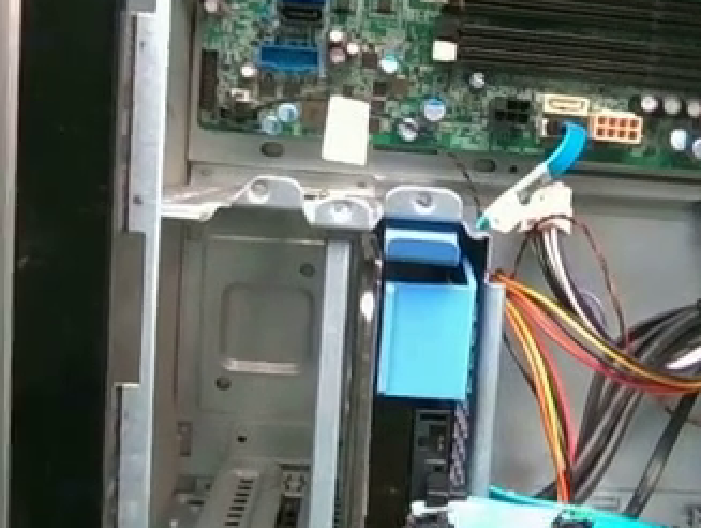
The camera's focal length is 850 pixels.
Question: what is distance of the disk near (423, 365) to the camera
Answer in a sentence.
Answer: Relative to the camera, the disk near (423, 365) sits at a depth of 19.9 centimeters.

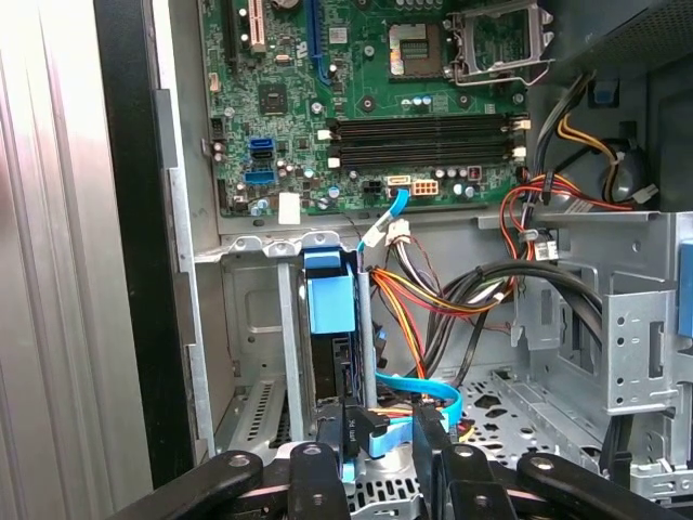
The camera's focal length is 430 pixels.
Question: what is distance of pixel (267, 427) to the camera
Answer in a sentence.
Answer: Relative to the camera, pixel (267, 427) sits at a depth of 27.5 centimeters.

